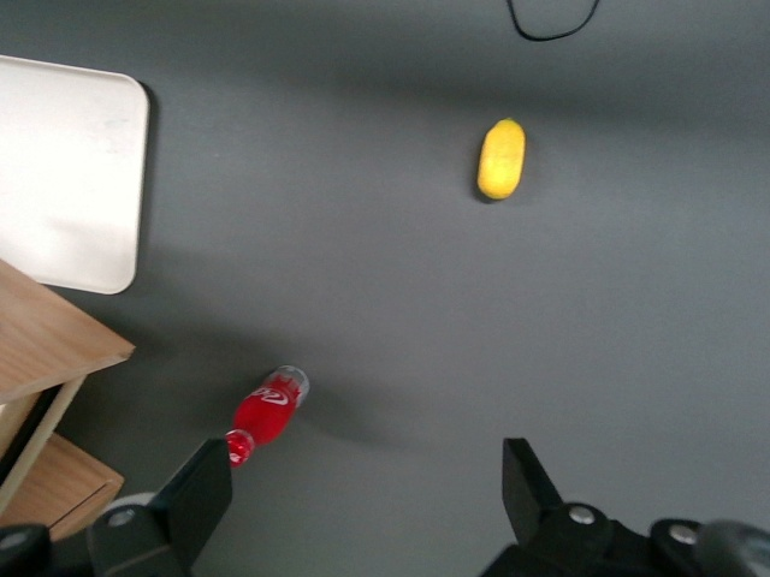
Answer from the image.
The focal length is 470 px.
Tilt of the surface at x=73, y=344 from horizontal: 87 degrees
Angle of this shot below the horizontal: 82 degrees
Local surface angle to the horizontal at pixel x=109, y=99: 0 degrees
